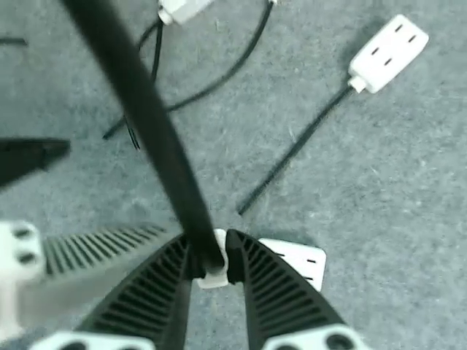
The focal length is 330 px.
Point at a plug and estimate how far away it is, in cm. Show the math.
Location: (390, 51)
Edges: (369, 41), (400, 71)
Apparent size = √((400 - 369)² + (71 - 41)²) = 43 px
Real size ≈ 3.0 cm
Depth = focal length × real size / apparent size = 330 × 3.0 / 43 = 23.0 cm
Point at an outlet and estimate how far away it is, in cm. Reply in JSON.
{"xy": [307, 260], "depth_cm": 22.5}
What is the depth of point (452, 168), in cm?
23.1
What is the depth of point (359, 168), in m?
0.241
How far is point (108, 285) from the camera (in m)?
0.114
